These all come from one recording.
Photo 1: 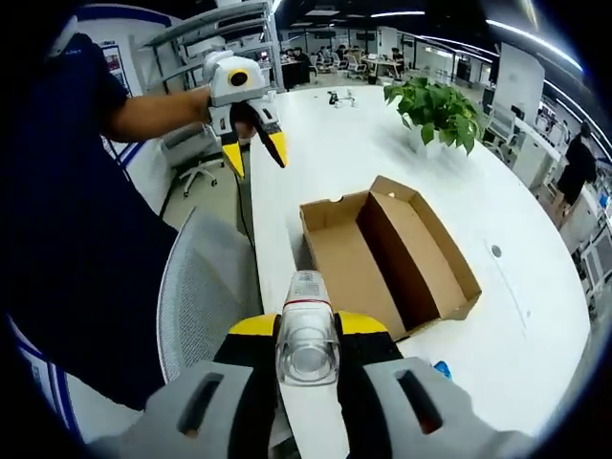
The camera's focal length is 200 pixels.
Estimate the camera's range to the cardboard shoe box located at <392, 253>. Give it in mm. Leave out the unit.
355
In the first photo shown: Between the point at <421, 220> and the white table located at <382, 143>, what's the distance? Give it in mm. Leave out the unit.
409
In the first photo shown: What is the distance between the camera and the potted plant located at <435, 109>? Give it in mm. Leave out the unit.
449
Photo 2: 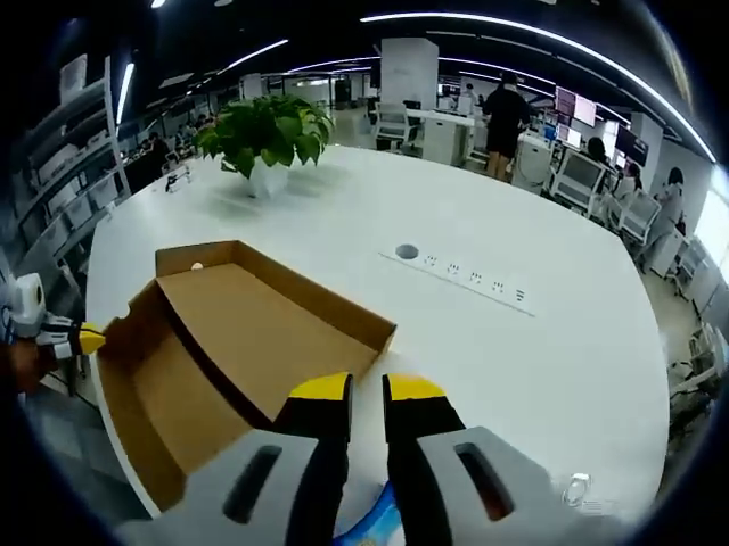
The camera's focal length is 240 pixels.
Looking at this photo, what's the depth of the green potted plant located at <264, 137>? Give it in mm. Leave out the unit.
472
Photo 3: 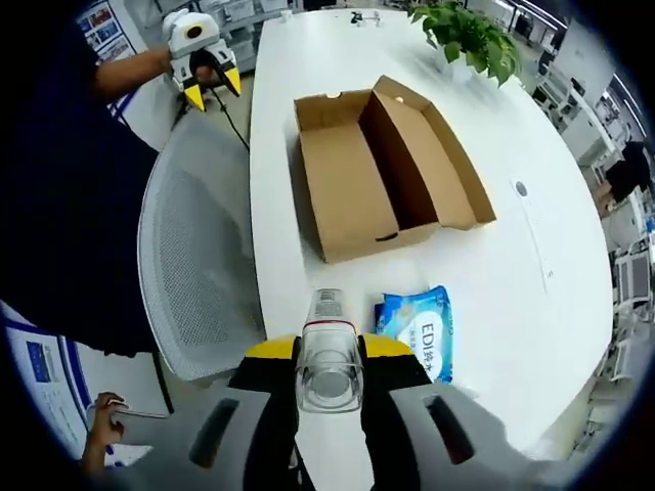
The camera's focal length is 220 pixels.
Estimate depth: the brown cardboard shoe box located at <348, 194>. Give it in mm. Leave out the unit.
362
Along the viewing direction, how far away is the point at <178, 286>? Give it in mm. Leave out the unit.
231
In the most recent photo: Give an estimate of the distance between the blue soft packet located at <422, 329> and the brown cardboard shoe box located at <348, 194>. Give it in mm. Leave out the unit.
245
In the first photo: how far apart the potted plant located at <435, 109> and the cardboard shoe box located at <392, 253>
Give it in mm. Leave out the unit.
483
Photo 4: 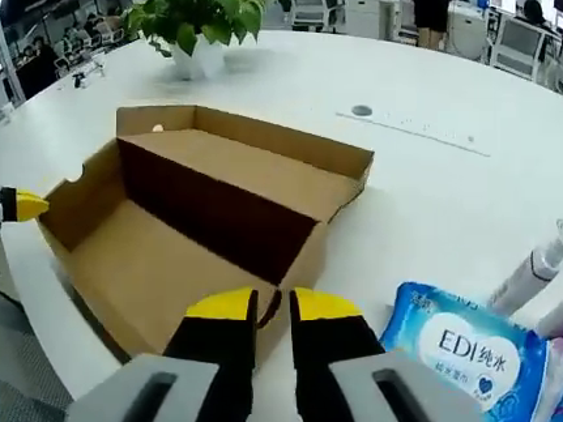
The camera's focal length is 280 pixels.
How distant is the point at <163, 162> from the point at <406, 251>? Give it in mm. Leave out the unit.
277
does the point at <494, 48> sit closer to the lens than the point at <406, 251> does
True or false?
False.
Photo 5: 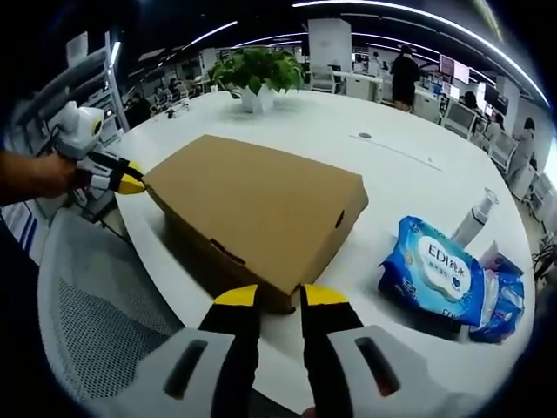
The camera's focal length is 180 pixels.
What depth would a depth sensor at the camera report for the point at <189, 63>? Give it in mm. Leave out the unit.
4332
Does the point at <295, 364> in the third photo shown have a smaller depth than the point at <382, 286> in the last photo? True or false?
True.
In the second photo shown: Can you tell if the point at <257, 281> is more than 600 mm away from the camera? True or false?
False.
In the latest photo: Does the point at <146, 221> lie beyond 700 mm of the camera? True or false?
False.
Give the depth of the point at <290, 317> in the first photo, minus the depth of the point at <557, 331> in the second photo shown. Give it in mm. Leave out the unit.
-181
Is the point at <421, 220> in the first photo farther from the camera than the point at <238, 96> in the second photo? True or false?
False.
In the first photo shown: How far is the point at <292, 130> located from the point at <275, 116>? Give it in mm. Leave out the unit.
653
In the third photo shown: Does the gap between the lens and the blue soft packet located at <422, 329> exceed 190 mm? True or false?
True.
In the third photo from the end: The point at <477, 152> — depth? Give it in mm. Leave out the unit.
379
